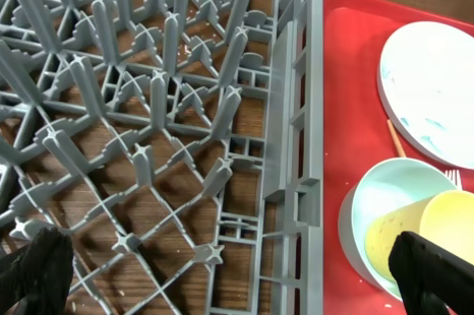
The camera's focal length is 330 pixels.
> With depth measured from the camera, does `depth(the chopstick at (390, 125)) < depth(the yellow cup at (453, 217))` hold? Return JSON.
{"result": "no"}
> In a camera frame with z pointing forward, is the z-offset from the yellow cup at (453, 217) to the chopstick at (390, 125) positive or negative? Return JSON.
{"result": "positive"}
